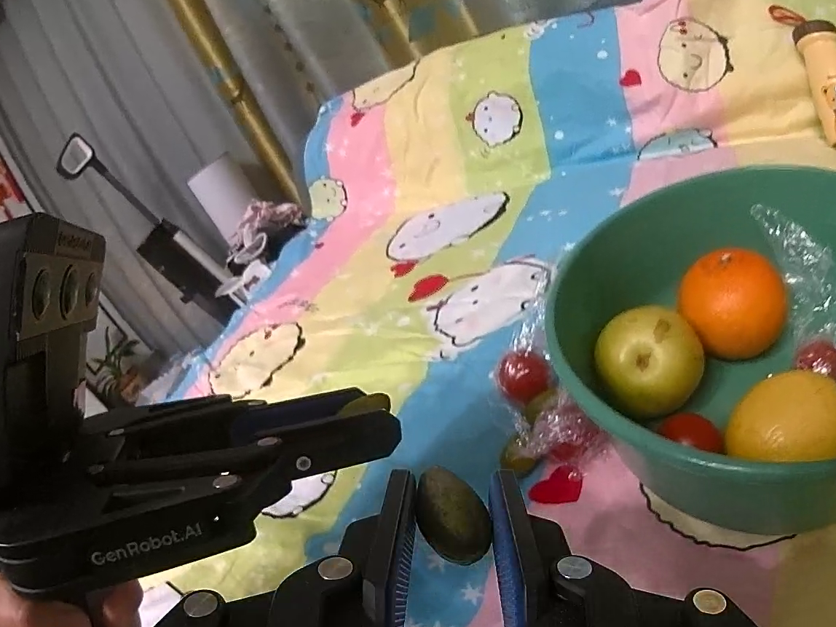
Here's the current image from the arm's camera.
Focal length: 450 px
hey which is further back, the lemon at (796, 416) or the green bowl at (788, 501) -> The lemon is the farther one.
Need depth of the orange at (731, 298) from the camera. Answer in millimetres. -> 190 millimetres from the camera.
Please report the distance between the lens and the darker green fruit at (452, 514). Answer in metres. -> It's about 0.110 metres away.
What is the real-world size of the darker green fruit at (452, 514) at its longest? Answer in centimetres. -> It comes to about 2.7 centimetres.
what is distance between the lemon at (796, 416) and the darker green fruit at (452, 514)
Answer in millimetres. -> 127 millimetres or so.
